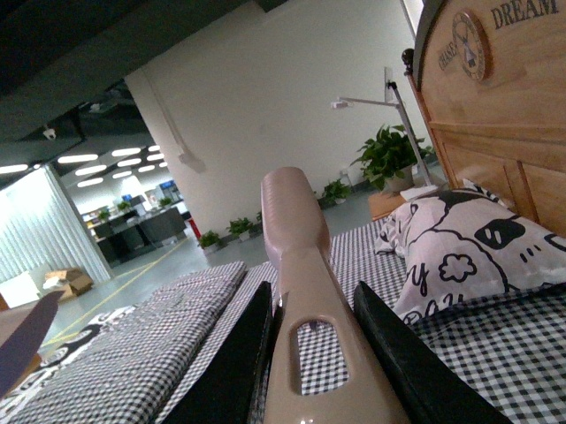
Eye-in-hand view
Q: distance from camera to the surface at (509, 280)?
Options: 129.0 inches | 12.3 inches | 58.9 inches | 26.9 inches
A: 26.9 inches
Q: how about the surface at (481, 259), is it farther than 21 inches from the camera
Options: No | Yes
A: Yes
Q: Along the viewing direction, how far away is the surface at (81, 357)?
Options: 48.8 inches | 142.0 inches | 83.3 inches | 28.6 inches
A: 48.8 inches
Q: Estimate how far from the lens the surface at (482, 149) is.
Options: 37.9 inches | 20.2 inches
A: 37.9 inches
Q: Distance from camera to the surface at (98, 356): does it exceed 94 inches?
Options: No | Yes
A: No
